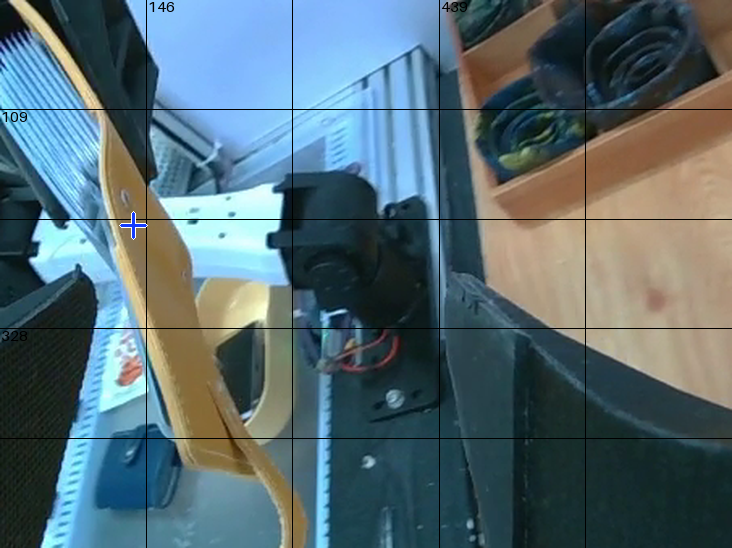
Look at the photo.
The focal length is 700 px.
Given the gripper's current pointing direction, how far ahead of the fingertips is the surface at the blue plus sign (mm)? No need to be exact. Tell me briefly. Around 35 mm forward.
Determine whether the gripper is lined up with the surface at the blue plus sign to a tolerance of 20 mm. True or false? false
